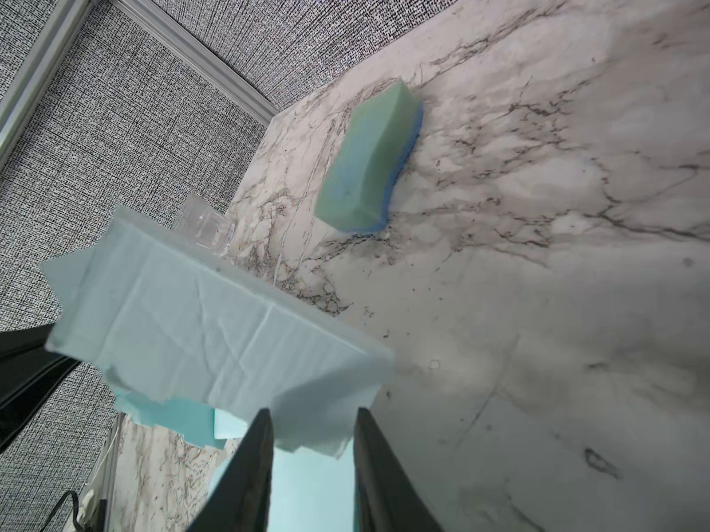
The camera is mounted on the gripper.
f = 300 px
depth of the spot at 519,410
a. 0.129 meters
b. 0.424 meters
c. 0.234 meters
a
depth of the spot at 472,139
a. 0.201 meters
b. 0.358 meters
a
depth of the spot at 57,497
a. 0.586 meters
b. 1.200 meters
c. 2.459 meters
a
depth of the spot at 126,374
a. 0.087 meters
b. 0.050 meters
a
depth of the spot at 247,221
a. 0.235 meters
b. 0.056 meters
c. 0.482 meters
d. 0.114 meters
c
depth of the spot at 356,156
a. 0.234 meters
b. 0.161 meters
a
